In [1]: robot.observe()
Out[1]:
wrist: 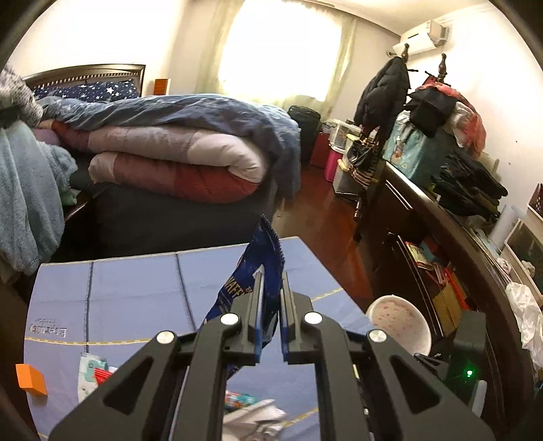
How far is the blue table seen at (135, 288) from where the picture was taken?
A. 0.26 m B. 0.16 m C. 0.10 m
A
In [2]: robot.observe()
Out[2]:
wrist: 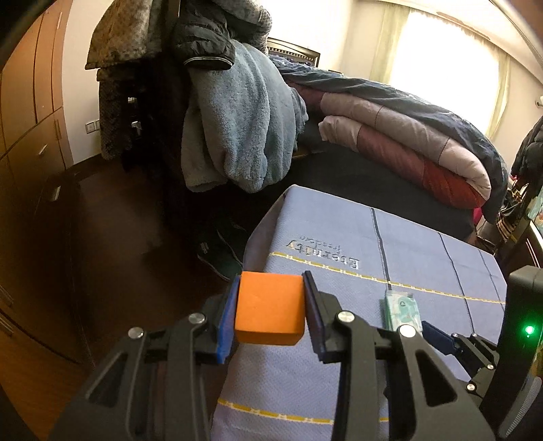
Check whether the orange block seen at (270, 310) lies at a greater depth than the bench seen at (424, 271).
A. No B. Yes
A
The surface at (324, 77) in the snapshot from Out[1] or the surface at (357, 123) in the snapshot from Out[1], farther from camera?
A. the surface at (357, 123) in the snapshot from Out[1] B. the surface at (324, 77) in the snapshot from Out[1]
B
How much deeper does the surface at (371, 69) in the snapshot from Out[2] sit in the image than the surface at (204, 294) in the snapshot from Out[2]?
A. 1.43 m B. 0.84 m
A
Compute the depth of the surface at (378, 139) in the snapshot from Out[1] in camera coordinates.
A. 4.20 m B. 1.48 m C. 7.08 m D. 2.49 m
B
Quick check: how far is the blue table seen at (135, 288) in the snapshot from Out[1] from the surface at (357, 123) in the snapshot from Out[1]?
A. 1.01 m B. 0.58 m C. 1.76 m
C
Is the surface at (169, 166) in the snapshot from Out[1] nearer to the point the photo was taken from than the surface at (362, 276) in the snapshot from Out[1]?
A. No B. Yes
B
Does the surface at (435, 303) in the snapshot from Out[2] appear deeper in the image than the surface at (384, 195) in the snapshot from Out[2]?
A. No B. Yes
A
